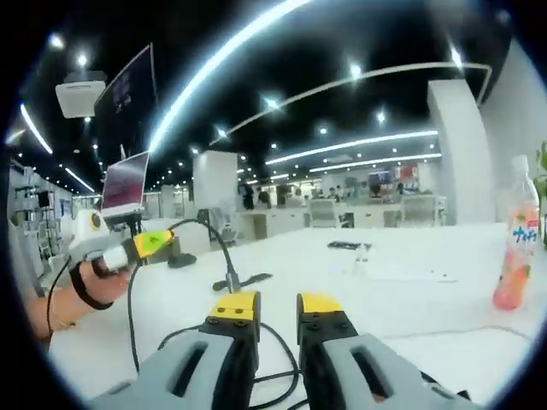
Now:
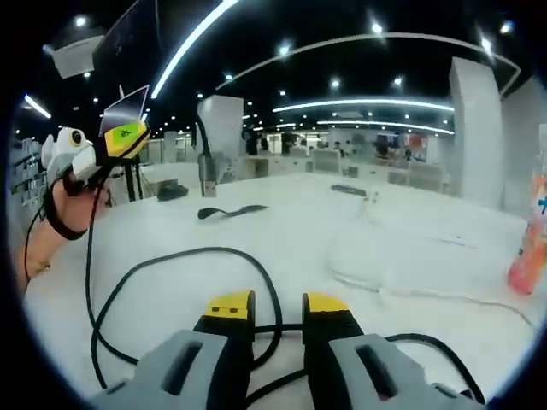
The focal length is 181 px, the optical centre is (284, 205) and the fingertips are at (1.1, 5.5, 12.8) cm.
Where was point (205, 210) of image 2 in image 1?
[219, 283]
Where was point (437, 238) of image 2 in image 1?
[425, 279]
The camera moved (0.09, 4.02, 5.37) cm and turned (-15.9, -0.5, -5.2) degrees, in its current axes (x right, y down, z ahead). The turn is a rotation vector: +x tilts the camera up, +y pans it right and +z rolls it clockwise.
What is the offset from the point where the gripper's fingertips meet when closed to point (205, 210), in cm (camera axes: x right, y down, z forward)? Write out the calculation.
Match in image 1: (219, 283)
Lens distortion: too large to triangulate
Estimated depth: about 29.0 cm
Right of the camera: about -13.6 cm
Down from the camera: about 0.9 cm
From the fingertips = (right, down, depth) - fingertips = (-13.6, 0.9, 29.0) - (1.1, 5.5, 12.8) = (-14.7, -4.6, 16.2) cm
If I closed now, would that point be between the fingertips? no
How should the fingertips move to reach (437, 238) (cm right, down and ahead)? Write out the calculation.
Match in image 1: (425, 279)
Lens distortion: too large to triangulate
Estimated depth: about 21.5 cm
Right of the camera: about 25.2 cm
Down from the camera: about 5.5 cm
From the fingertips = (right, down, depth) - fingertips = (25.2, 5.5, 21.5) - (1.1, 5.5, 12.8) = (24.1, 0.0, 8.7) cm
If I closed now, would that point be between the fingertips? no
